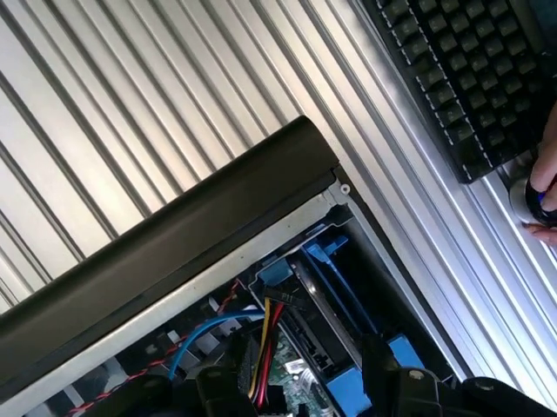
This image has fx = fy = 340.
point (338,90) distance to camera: 0.33 m
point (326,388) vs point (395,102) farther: Point (395,102)
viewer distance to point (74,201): 0.33 m
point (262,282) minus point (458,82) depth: -0.12 m
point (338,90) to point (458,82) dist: 0.11 m
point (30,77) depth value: 0.32 m
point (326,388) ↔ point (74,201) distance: 0.29 m
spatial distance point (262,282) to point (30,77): 0.31 m
